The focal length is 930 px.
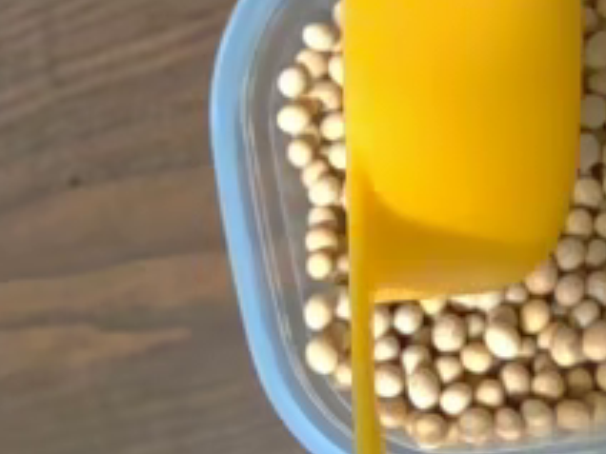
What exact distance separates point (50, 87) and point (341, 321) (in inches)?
5.97

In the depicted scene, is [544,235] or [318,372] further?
[318,372]

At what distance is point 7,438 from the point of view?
280 millimetres

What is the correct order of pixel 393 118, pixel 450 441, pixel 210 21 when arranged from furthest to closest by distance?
pixel 210 21 → pixel 450 441 → pixel 393 118

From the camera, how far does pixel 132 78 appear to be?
0.917 ft

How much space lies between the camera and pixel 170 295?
26.5 cm

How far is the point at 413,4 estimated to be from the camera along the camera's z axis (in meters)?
0.120

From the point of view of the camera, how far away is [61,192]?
28.4 cm

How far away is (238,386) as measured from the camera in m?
0.253

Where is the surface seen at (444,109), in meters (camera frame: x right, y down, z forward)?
(0.018, -0.014, 0.118)

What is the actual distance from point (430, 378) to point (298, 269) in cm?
3.3

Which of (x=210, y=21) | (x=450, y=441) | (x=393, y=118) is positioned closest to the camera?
(x=393, y=118)

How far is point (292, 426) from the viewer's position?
0.167m

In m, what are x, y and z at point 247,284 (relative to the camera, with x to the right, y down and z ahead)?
(-0.010, 0.011, 0.176)

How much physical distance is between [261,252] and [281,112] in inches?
1.14

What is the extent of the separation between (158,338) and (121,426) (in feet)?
0.092

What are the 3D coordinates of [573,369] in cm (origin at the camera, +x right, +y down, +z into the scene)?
(5.1, 2.7, 17.0)

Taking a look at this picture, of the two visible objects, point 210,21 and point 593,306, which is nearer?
point 593,306

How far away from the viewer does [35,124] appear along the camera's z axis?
0.953 feet

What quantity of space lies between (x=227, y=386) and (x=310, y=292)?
3.28 inches

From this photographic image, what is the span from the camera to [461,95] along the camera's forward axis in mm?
119
